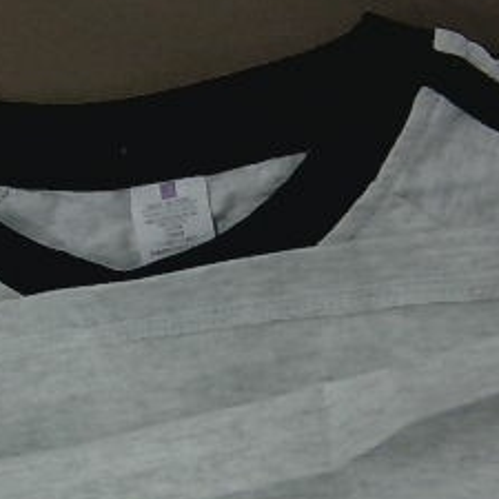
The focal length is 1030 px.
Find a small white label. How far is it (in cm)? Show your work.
Location: (174, 220)
Edges: (133, 226), (209, 211)
Apparent size = √((209 - 133)² + (226 - 211)²) = 77 px
Real size ≈ 2.6 cm
Distance from the camera = focal length × real size / apparent size = 1030 × 2.6 / 77 = 34.8 cm
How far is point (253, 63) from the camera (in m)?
0.321
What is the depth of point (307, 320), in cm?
32.2
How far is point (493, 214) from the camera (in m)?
0.306
